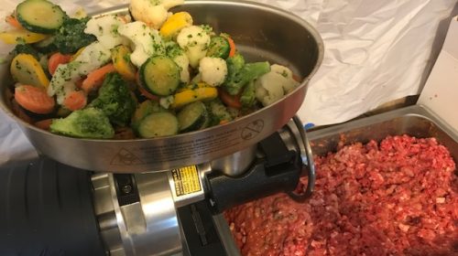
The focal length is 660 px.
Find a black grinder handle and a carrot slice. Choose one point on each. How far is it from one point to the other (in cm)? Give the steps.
Black grinder handle: at (257, 176), depth ~ 73.2 cm
Carrot slice: at (34, 99), depth ~ 59.4 cm
Gap across the image ~ 22.4 cm
Depth gap = 73.2 - 59.4 = 13.8 cm
Straight-line distance = sqrt(gap across the image**2 + depth gap**2) = sqrt(22.4**2 + 13.8**2) = 26.3 cm
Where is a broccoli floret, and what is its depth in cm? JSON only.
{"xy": [84, 124], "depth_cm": 56.3}
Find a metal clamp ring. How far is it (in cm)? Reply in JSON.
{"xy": [309, 165], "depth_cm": 75.4}
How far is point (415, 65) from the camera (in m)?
1.00
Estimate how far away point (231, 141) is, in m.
0.58
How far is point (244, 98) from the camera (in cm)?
62.8
